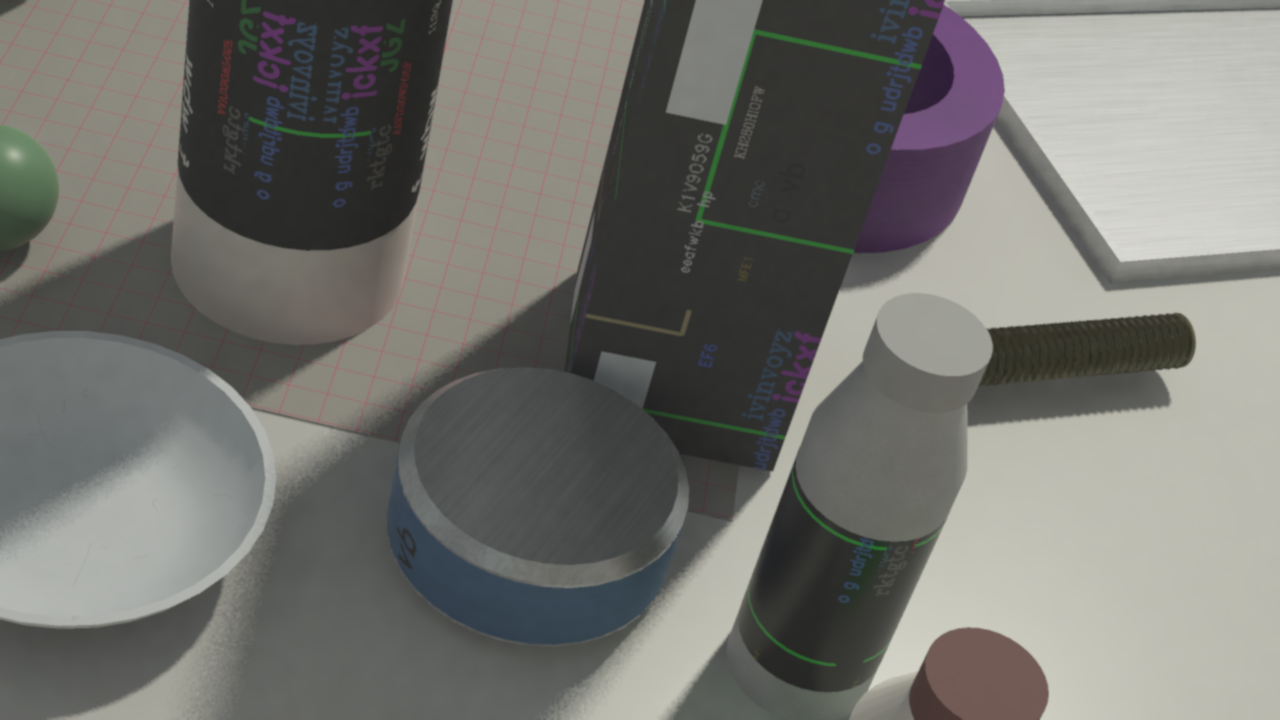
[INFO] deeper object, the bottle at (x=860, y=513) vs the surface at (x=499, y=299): The surface at (x=499, y=299)
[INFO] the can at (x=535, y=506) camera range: 23.2 inches
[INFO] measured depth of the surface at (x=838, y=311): 28.9 inches
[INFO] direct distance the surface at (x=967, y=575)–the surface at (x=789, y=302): 4.3 inches
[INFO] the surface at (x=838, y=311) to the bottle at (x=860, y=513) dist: 8.0 inches
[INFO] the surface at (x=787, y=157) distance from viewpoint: 22.9 inches
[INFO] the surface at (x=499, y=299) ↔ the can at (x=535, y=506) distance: 5.1 inches
